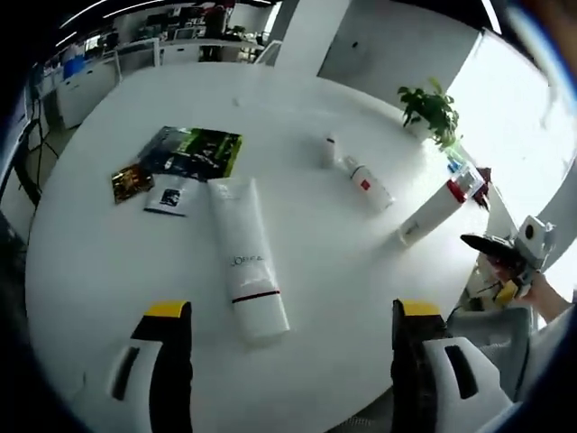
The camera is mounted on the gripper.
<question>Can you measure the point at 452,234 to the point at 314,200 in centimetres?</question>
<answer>They're about 39.3 centimeters apart.</answer>
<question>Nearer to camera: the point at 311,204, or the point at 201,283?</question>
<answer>The point at 201,283.</answer>
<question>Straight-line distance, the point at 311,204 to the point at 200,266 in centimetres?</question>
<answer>Around 16.2 centimeters, point to point.</answer>
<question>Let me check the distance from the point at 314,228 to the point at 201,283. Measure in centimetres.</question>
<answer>roughly 14.6 centimeters</answer>
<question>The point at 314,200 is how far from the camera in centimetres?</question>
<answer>26.6 centimeters.</answer>
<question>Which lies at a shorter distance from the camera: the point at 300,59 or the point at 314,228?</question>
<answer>The point at 314,228 sits closer.</answer>
